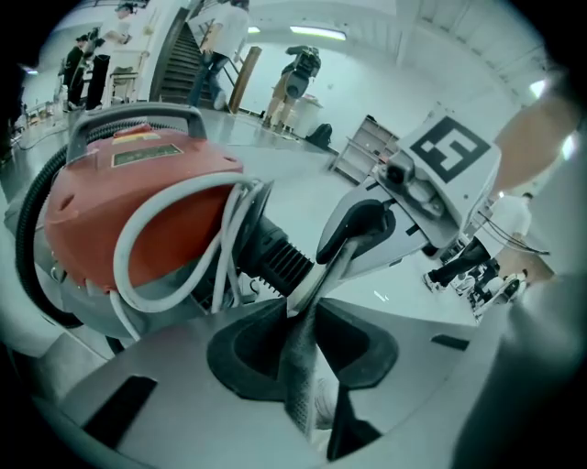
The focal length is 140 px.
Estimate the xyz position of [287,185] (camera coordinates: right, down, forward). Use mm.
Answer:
(-80, -437, 1235)

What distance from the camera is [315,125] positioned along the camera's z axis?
2.531 metres

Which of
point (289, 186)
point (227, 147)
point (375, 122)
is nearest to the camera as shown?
point (227, 147)

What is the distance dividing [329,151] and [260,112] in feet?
7.312

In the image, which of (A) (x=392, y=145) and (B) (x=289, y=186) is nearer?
(B) (x=289, y=186)

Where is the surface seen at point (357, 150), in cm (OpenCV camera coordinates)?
(121.2, -163.5, 238.1)

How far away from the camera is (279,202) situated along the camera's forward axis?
98.5 cm

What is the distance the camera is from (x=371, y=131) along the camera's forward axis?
2123 millimetres

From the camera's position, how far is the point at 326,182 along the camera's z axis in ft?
6.123

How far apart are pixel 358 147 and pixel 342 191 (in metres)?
1.194

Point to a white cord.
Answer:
[156,239]

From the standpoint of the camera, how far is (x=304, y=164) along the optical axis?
1443 mm

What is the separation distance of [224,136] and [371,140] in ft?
9.035

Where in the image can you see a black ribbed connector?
(274,256)

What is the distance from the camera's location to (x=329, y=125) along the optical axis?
7.639 ft

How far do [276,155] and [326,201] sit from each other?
27.23 inches

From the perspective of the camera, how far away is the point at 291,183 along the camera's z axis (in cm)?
129.9

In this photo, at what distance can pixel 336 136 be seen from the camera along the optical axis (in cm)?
248.5
